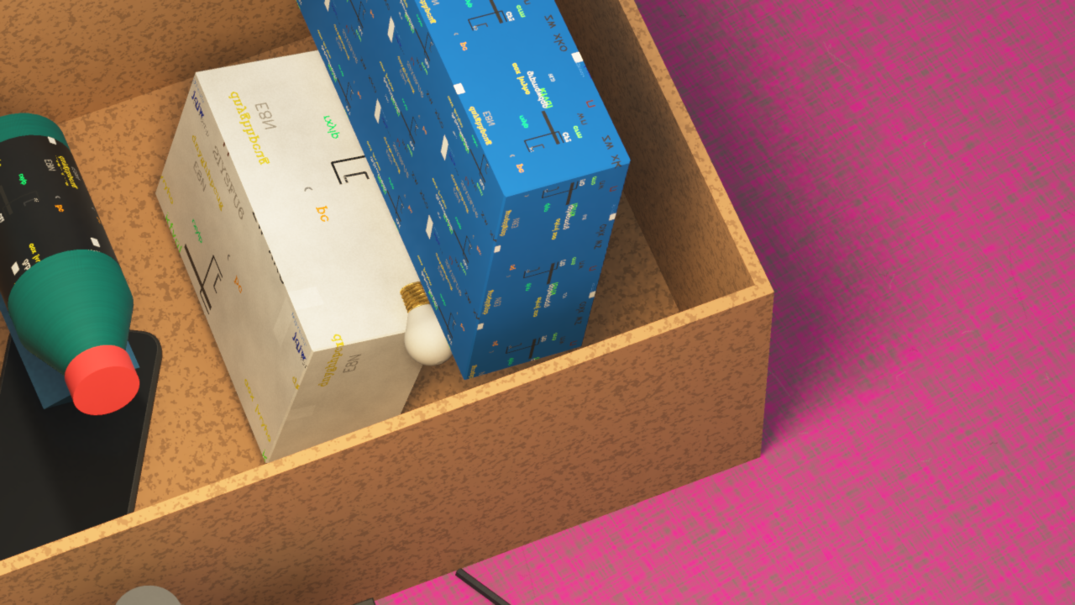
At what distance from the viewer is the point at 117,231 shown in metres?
2.001

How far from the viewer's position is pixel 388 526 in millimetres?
1848

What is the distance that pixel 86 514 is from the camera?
1.924 meters

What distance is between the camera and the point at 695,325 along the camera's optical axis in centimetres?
179.2

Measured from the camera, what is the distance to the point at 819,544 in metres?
1.924

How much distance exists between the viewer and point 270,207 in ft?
6.161

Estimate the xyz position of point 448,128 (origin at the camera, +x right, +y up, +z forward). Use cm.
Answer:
(-3.8, 7.4, 175.4)

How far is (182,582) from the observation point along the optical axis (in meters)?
1.815

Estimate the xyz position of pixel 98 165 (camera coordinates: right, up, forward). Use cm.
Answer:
(-21.4, 6.7, 201.8)

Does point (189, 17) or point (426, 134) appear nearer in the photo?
point (426, 134)

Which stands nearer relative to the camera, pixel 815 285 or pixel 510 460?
pixel 510 460

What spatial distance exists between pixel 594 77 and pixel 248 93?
17.5 centimetres

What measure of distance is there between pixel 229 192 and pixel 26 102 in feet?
0.506

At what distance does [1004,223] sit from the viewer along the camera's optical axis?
200.0 centimetres

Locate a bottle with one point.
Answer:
(61, 267)

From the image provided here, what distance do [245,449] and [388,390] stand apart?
3.36 inches

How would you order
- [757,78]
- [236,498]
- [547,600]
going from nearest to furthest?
1. [236,498]
2. [547,600]
3. [757,78]

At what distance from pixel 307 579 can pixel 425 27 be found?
27.4 centimetres
